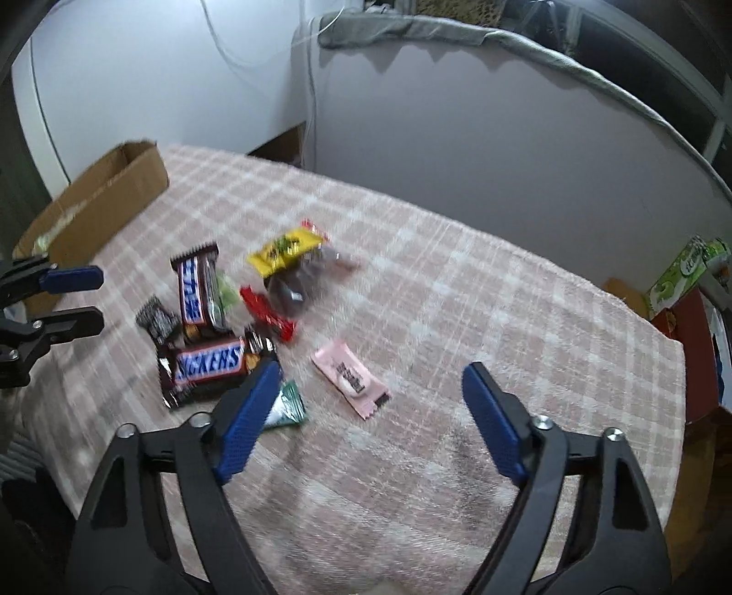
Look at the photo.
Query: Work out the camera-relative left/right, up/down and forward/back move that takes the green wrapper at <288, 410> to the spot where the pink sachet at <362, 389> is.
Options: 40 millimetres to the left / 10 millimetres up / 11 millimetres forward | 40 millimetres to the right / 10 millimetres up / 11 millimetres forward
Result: 40 millimetres to the right / 10 millimetres up / 11 millimetres forward
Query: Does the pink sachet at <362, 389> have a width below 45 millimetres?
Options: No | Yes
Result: Yes
